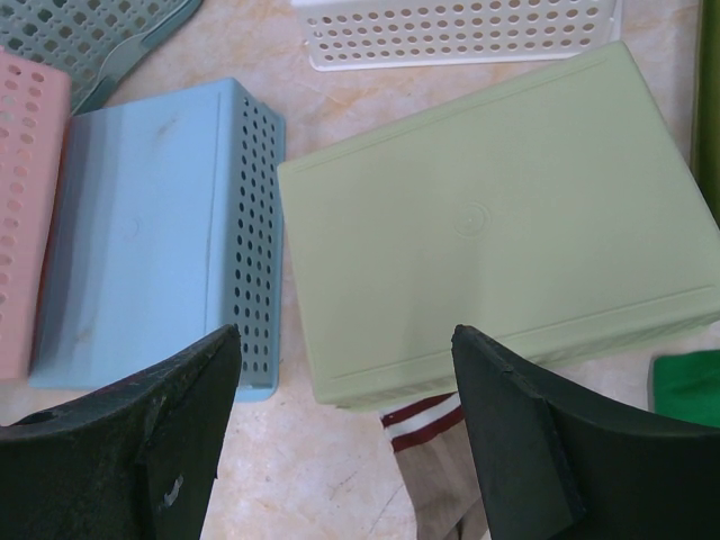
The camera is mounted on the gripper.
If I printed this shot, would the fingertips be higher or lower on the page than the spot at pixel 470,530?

higher

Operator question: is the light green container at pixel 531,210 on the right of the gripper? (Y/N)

Y

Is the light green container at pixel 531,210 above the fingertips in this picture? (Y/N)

Y

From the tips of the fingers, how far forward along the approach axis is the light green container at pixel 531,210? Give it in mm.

134 mm

